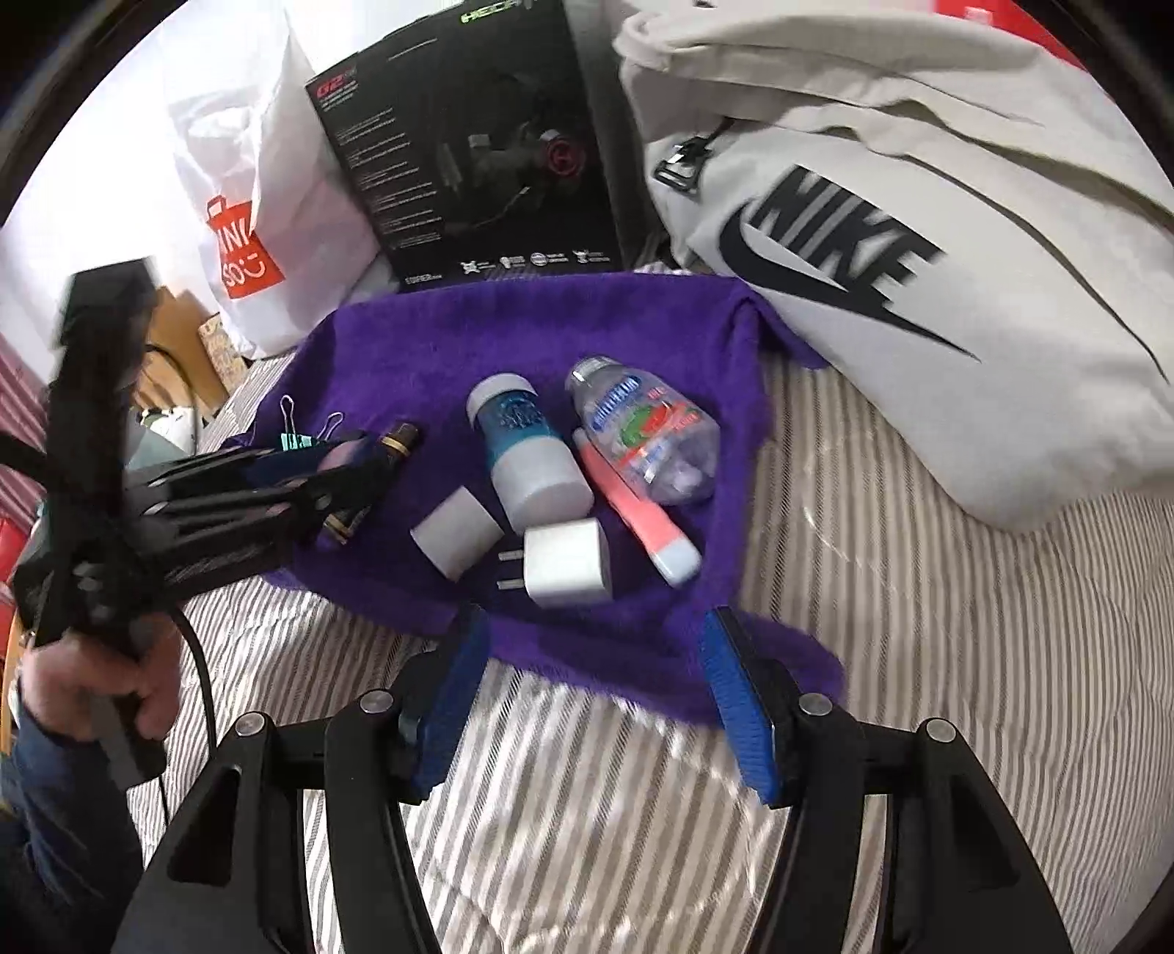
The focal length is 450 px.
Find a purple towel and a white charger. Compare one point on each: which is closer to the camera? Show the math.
Purple towel: at (393, 359), depth ≈ 29.6 cm
White charger: at (564, 558), depth ≈ 16.1 cm
Compare the depths: 16.1 < 29.6
Closer to the camera: white charger
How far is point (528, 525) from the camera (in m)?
0.179
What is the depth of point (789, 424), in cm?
20.7
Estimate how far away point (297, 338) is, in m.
0.349
